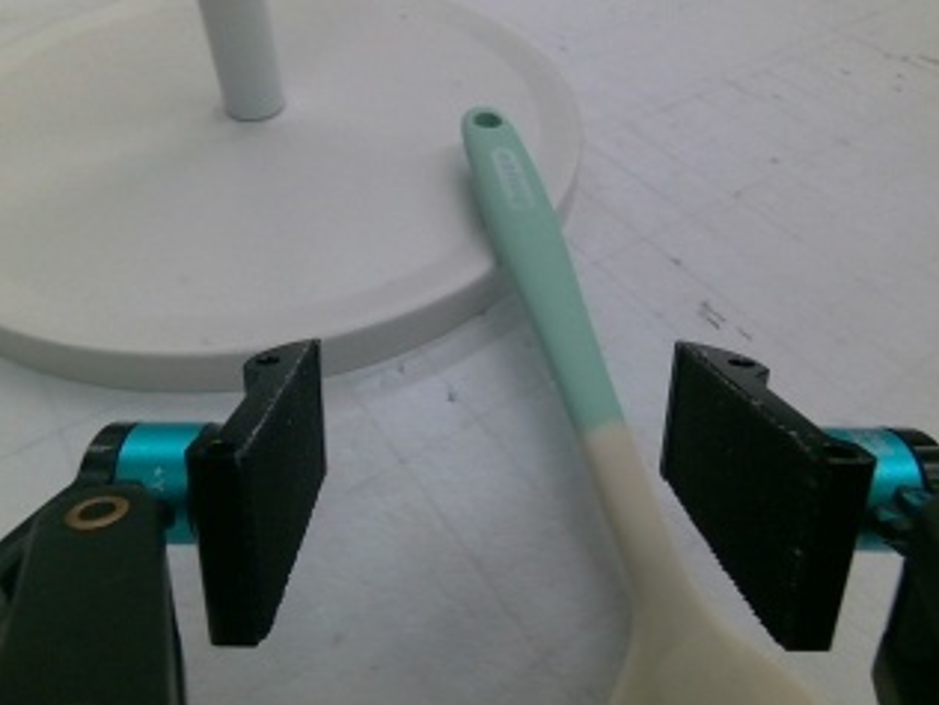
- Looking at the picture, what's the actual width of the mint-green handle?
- The real width of the mint-green handle is roughly 14 millimeters.
